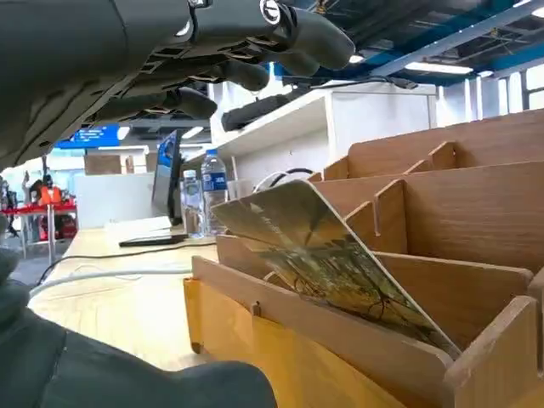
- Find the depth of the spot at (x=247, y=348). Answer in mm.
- 188 mm
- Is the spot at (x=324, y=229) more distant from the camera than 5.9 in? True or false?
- false
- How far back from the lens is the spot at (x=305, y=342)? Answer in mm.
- 140 mm
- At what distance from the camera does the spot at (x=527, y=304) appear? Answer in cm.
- 9 cm
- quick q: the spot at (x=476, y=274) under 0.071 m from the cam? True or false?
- false
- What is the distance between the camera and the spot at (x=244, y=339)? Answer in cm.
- 19 cm
